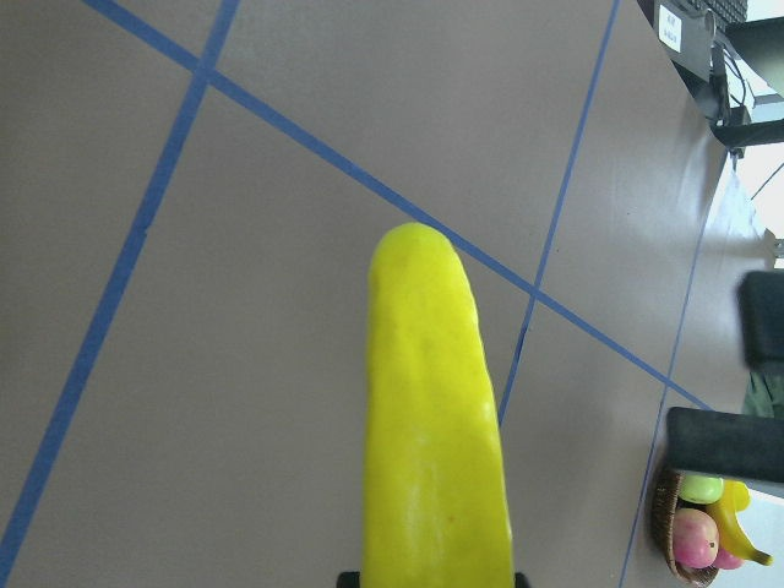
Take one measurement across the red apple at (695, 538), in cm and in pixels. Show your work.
Real span ≈ 6.6 cm
Edges: (673, 538), (718, 538)
Span in pixels = 718 - 673 = 45 px
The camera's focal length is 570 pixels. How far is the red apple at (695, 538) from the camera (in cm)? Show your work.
Depth = focal length × real span / span in pixels = 570 × 6.6 / 45 = 83.6 cm
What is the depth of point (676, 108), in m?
0.796
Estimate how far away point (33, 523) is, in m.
0.303
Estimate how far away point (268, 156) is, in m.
0.378
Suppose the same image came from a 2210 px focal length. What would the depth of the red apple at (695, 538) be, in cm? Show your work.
Depth = focal length × real span / span in pixels = 2210 × 6.6 / 45 = 324.1 cm
